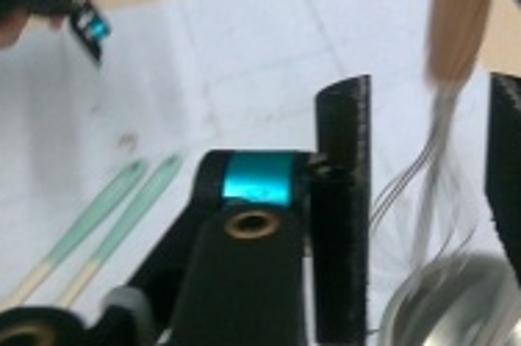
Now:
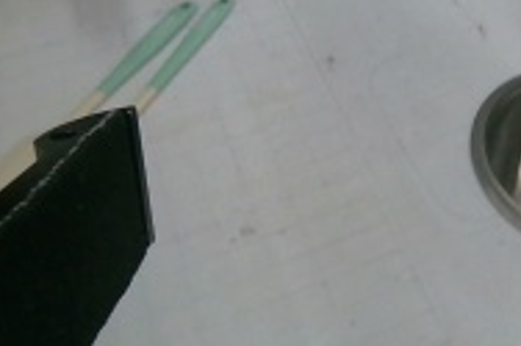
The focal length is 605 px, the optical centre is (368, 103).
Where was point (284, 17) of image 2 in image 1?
hidden
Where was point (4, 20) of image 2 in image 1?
out of view
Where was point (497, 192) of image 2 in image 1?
out of view
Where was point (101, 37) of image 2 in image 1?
[55, 196]
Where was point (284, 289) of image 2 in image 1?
out of view
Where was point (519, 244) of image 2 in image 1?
out of view
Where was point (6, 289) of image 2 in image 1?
on the gripper
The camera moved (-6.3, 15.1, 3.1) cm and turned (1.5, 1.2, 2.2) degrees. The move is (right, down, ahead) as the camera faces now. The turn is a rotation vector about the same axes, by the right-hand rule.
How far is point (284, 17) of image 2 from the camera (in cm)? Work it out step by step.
Same point in image 1: hidden, so can't triangulate
Estimated depth: about 47.3 cm
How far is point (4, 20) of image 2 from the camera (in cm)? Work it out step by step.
Same point in image 1: out of view, so can't triangulate
Estimated depth: about 47.5 cm
